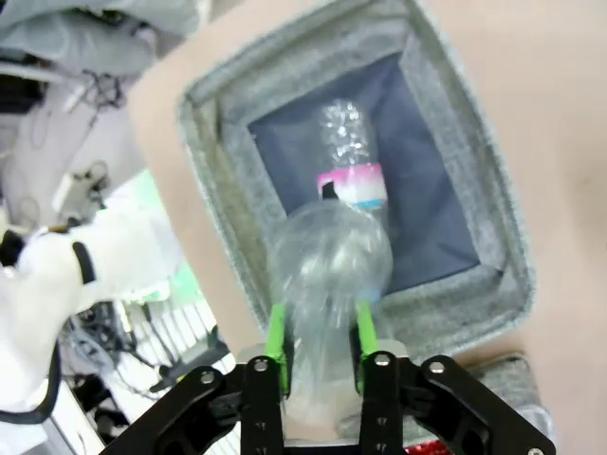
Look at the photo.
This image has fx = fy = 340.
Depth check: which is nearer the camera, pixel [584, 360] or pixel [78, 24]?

pixel [584, 360]

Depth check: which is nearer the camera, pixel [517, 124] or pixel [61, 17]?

pixel [517, 124]

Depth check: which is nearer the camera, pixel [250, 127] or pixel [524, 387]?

pixel [524, 387]

